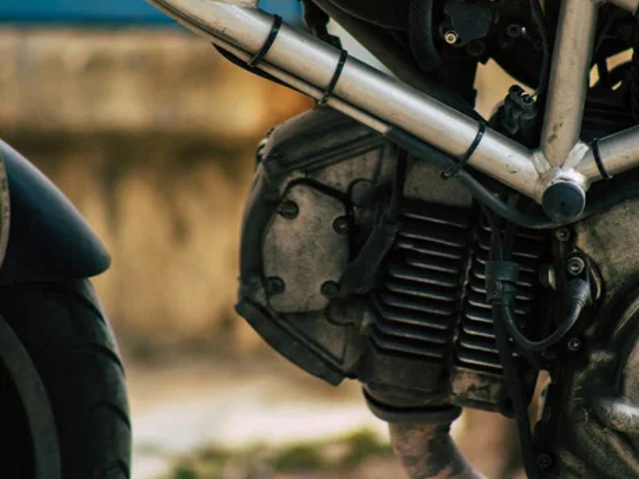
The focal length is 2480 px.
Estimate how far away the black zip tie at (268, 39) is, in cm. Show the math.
Opposite edges: (279, 15), (253, 67)
Real size ≈ 8.5 cm
Size in pixels = √((279 - 253)² + (67 - 15)²) = 58 px
Depth = focal length × real size / size in pixels = 2480 × 8.5 / 58 = 363.4 cm
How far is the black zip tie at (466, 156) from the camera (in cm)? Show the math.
Opposite edges: (486, 122), (443, 178)
Real size ≈ 10.5 cm
Size in pixels = √((486 - 443)² + (178 - 122)²) = 71 px
Depth = focal length × real size / size in pixels = 2480 × 10.5 / 71 = 366.8 cm
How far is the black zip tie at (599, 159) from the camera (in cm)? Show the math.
Opposite edges: (592, 139), (606, 179)
Real size ≈ 6.4 cm
Size in pixels = √((606 - 592)² + (179 - 139)²) = 42 px
Depth = focal length × real size / size in pixels = 2480 × 6.4 / 42 = 377.9 cm
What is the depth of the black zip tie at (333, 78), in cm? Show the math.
Opposite edges: (346, 51), (321, 105)
Real size ≈ 8.8 cm
Size in pixels = √((346 - 321)² + (105 - 51)²) = 60 px
Depth = focal length × real size / size in pixels = 2480 × 8.8 / 60 = 363.7 cm
